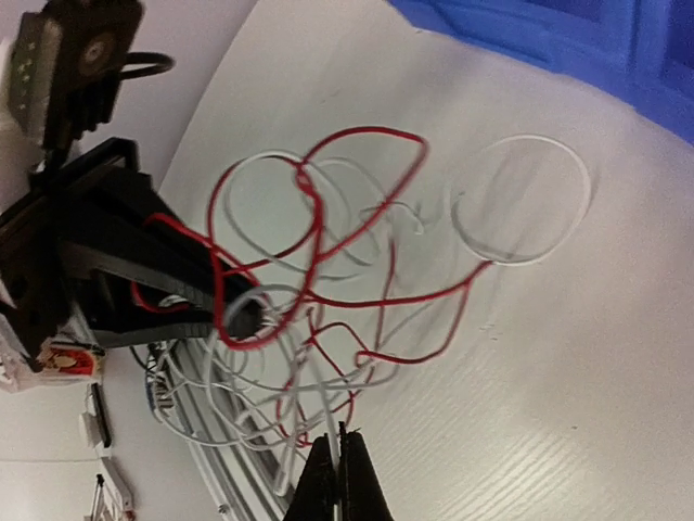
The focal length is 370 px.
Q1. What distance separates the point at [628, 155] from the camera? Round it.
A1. Roughly 0.14 m.

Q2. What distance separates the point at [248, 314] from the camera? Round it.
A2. Roughly 0.14 m.

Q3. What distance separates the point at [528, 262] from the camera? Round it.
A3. Roughly 0.16 m.

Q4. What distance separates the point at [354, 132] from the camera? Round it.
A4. Roughly 0.25 m.

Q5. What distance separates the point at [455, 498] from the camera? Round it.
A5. Roughly 0.16 m.

